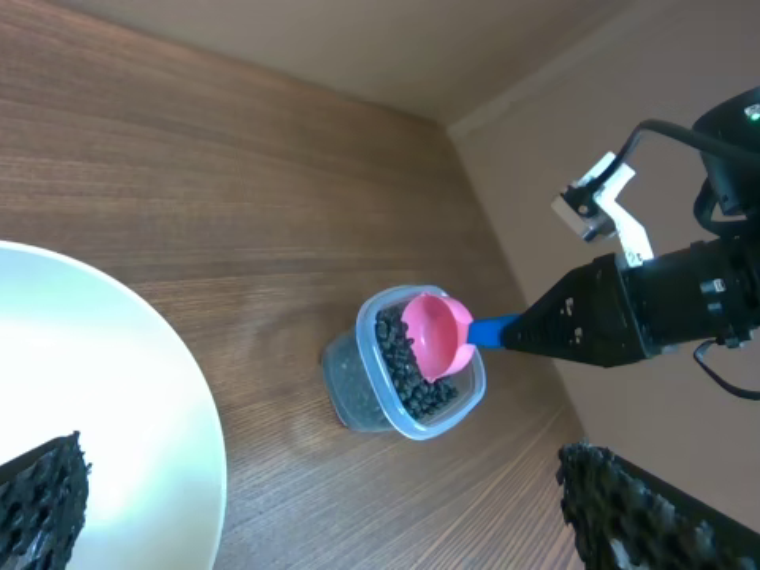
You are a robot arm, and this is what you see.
(1) What's the distance from my viewpoint to the blue handle? Round it.
Solution: Roughly 42 centimeters
(2) Does the end effector need a leftward or rightward shift to align with the pink plastic scoop?
Solution: Right
(3) left or right for the blue handle
Solution: Right
